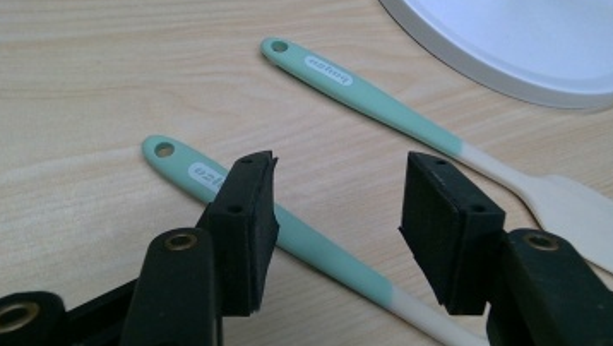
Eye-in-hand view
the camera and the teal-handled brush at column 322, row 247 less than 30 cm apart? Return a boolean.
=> true
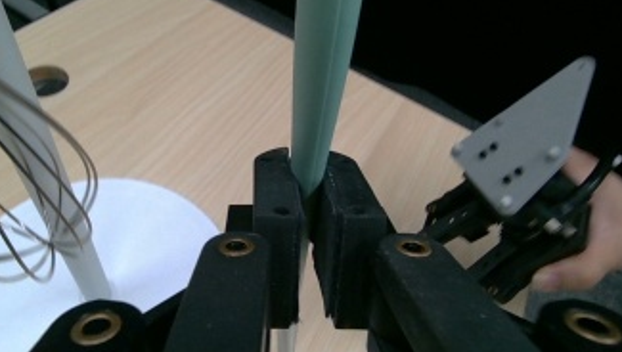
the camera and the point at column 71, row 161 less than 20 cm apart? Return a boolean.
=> false
